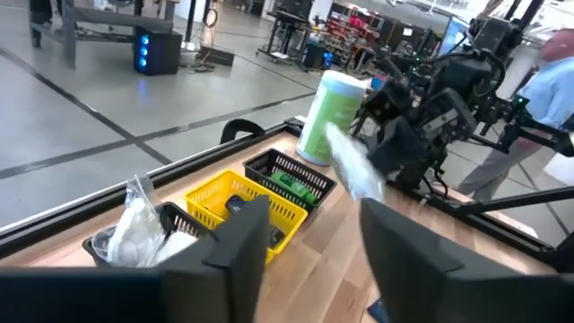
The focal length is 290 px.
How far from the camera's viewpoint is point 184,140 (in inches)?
93.80

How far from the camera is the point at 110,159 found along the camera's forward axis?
1.882 m

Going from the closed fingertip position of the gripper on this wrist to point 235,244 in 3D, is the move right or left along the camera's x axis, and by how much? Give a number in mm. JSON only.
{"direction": "left", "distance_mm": 23}

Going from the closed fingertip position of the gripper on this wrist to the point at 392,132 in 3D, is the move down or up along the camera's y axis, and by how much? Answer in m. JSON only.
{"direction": "up", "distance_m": 0.059}

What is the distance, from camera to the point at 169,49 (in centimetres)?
347.2

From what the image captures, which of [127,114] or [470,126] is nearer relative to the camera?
[470,126]

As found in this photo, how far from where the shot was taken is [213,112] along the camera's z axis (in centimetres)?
306.0

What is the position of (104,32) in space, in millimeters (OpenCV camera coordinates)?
(-2181, -1549, 3402)

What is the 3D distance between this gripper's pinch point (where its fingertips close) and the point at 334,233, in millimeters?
431

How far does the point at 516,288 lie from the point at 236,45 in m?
6.158

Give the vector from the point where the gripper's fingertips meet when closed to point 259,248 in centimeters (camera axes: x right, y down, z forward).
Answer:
(-1.9, 0.6, -2.3)

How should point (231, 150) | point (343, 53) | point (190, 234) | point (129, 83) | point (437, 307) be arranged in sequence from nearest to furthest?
point (437, 307)
point (190, 234)
point (231, 150)
point (129, 83)
point (343, 53)

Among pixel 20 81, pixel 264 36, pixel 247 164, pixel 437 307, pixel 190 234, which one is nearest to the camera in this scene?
pixel 437 307

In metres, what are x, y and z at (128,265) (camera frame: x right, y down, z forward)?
(-0.160, 0.101, 0.289)

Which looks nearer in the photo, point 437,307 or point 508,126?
point 437,307

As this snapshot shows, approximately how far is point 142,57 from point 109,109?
1172mm

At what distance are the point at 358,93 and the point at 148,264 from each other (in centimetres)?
53.2

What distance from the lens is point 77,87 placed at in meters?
2.586

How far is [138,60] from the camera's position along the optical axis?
3364mm

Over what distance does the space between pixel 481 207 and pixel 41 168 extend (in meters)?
2.076

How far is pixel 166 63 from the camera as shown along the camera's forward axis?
3528mm

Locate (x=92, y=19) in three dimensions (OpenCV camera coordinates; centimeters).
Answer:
(-203.6, -150.0, 298.6)

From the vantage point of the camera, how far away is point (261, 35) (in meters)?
6.106

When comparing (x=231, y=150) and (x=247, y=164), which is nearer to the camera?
(x=247, y=164)

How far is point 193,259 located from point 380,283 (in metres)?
0.057

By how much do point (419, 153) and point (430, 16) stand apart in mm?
4325

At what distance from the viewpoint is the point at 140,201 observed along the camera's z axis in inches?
12.52
